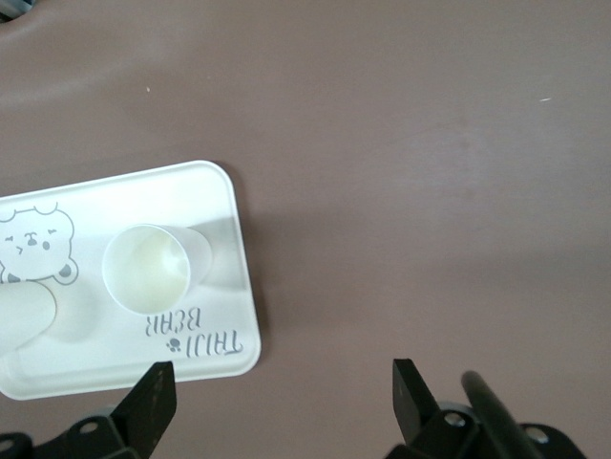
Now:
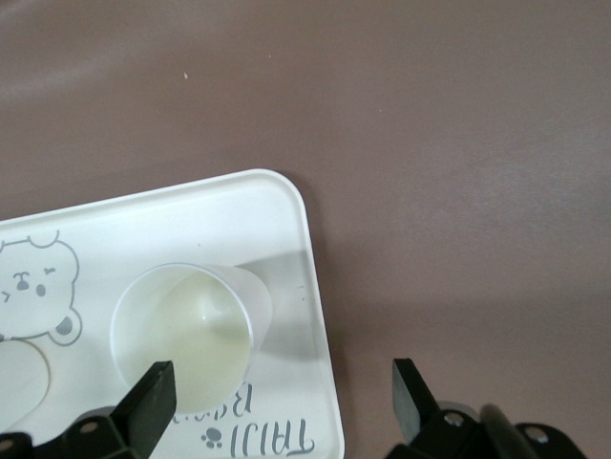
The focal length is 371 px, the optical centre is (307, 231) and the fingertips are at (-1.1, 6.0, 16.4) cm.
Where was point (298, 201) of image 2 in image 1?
[228, 183]
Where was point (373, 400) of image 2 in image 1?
[282, 318]
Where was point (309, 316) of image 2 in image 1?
[238, 262]
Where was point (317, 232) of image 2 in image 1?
[242, 204]
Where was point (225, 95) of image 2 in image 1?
[177, 105]
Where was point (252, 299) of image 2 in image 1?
[195, 248]
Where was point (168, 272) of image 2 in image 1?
[138, 230]
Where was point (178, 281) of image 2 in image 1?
[145, 237]
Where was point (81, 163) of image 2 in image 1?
[71, 153]
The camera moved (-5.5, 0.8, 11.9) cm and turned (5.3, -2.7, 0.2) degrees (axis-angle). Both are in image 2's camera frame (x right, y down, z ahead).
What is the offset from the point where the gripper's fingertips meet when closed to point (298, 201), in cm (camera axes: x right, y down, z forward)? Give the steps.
In image 1: (228, 183)
Lens distortion: small
With the camera's turn undone = (228, 183) rotated by (-5.3, 2.7, -0.2) degrees = (247, 218)
Parallax in x = 247 - 298 = -51 px
Pixels from centre = 247 - 307 = -60 px
Depth = (focal length * move right - pixels from centre * move ahead) / parallax = (371 * (-5.5) - (-60) * 11.9) / (-51) = (-2040.5 - (-714)) / (-51) = -1326.5 / (-51) = 26.0 cm
Right of the camera = (x - centre x) * depth / focal length = (298 - 307) * 26.0 / 371 = -0.6 cm
Down from the camera = (y - centre y) * depth / focal length = (201 - 231) * 26.0 / 371 = -2.1 cm
Offset = (right, down, depth) - fingertips = (-0.6, -2.1, 26.0) - (-1.1, 6.0, 16.4) = (0.5, -8.1, 9.6) cm
Would closing now pinch that exact spot? no
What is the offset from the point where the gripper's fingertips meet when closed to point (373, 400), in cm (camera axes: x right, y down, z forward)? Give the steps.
In image 1: (282, 318)
Lens distortion: small
With the camera's turn undone = (282, 318) rotated by (-5.3, 2.7, -0.2) degrees = (299, 355)
Parallax in x = 299 - 373 = -74 px
Pixels from centre = 299 - 307 = -8 px
Depth = (focal length * move right - pixels from centre * move ahead) / parallax = (371 * (-5.5) - (-8) * 11.9) / (-74) = (-2040.5 - (-95.2)) / (-74) = -1945.3 / (-74) = 26.3 cm
Right of the camera = (x - centre x) * depth / focal length = (373 - 307) * 26.3 / 371 = 4.7 cm
Down from the camera = (y - centre y) * depth / focal length = (400 - 231) * 26.3 / 371 = 12.0 cm
Offset = (right, down, depth) - fingertips = (4.7, 12.0, 26.3) - (-1.1, 6.0, 16.4) = (5.8, 6.0, 9.9) cm
Would closing now pinch that exact spot? no
